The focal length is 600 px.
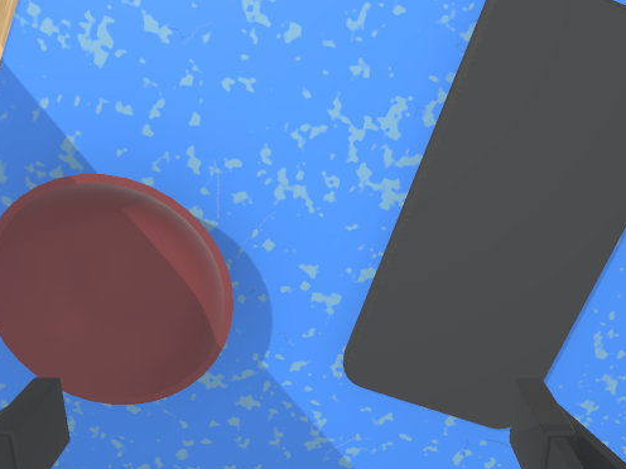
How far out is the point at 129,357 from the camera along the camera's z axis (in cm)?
23.0

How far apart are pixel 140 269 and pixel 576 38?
0.560 feet

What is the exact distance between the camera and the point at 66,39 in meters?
0.206

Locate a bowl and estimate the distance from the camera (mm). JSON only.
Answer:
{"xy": [107, 289], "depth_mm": 228}

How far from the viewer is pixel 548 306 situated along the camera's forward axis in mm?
218

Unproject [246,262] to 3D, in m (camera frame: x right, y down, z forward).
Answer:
(-0.025, 0.011, 0.227)

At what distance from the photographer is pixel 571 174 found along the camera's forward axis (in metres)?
0.203

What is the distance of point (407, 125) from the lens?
0.209 metres

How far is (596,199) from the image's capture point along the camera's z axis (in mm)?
205

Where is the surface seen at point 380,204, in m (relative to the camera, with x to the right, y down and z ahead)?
(0.025, -0.011, 0.218)

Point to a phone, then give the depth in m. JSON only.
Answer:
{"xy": [521, 194], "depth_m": 0.206}

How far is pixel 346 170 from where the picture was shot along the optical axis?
0.704 ft

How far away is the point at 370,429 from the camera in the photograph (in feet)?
0.809
